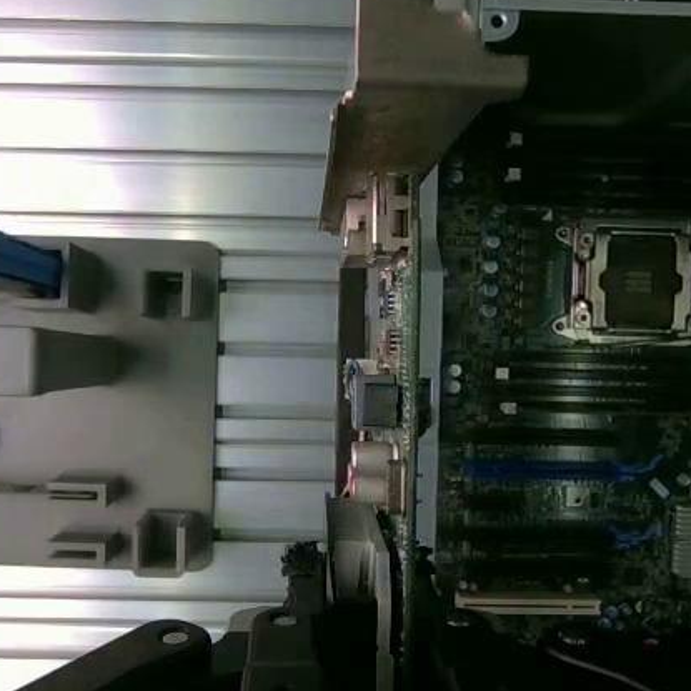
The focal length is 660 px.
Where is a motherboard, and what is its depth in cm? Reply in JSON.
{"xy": [650, 333], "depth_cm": 39.6}
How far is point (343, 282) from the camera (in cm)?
39.6
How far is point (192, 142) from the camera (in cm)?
40.8
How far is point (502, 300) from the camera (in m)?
0.396
